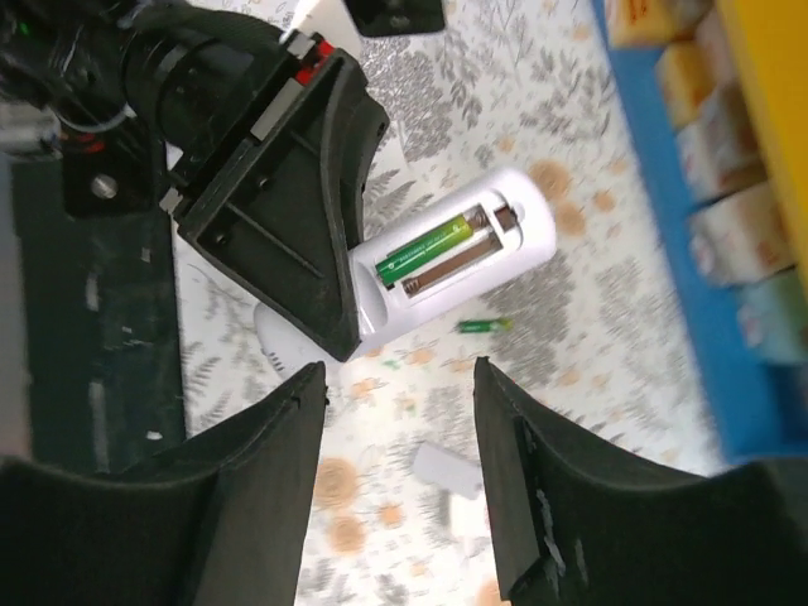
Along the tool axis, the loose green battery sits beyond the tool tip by 7.0 inches.
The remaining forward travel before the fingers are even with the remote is 2.6 inches.
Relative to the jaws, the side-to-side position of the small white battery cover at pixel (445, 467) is 1.3 inches right.
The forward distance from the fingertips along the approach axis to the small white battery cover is 3.1 inches.
